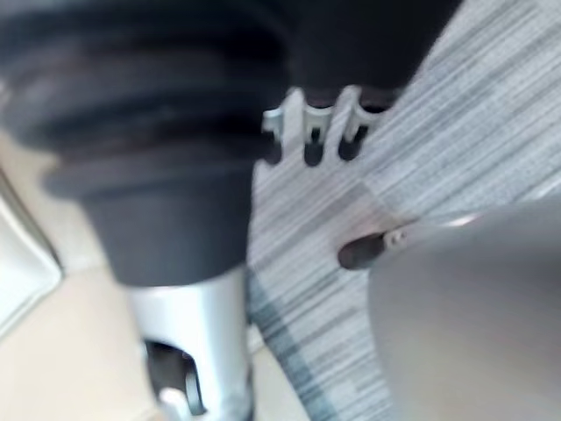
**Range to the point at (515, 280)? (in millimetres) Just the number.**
127

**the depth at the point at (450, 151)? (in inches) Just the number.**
19

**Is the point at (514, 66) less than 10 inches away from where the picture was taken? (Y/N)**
N

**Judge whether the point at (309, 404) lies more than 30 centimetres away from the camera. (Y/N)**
Y

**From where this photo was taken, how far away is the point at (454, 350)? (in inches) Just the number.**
6

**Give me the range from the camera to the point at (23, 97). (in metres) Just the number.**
0.04

